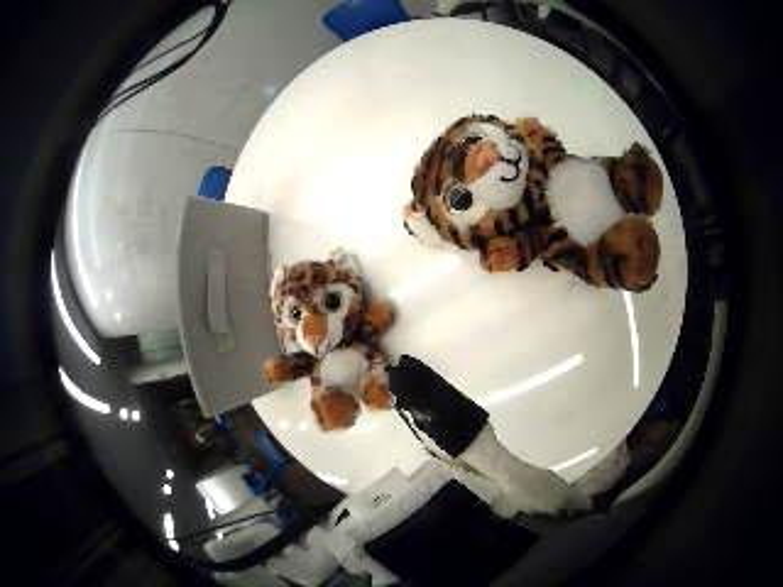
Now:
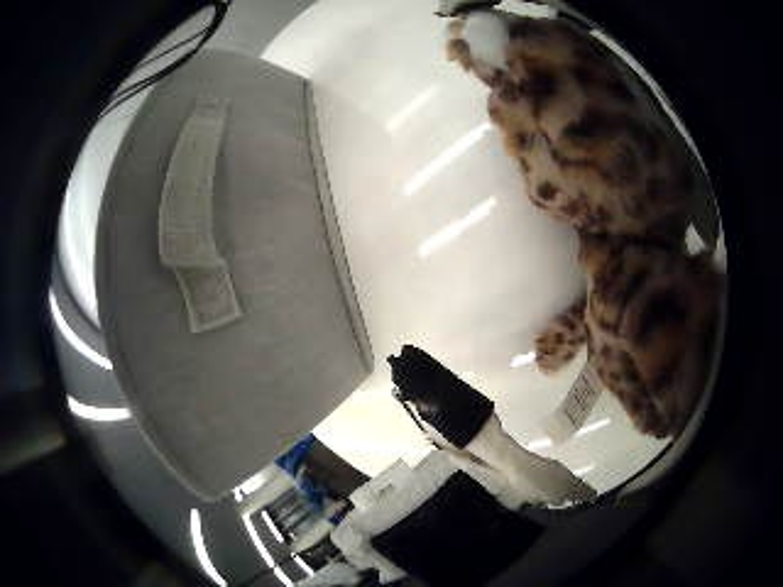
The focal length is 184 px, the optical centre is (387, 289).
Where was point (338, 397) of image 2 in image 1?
[270, 387]
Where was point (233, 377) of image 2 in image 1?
[230, 369]
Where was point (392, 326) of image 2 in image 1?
hidden
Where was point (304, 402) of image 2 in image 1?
[254, 384]
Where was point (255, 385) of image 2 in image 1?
[237, 373]
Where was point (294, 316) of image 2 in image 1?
[254, 350]
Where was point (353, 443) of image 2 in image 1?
[291, 434]
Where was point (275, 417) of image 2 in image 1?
[242, 386]
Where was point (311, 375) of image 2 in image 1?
[258, 374]
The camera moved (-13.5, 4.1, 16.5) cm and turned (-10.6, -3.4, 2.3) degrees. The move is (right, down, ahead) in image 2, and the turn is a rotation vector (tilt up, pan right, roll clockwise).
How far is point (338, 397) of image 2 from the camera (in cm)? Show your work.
Same point in image 1: (270, 387)
Lens distortion: too large to triangulate
Estimated depth ≈ 11.8 cm
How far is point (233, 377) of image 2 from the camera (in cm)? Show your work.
Same point in image 1: (230, 369)
Lens distortion: too large to triangulate
Estimated depth ≈ 6.7 cm
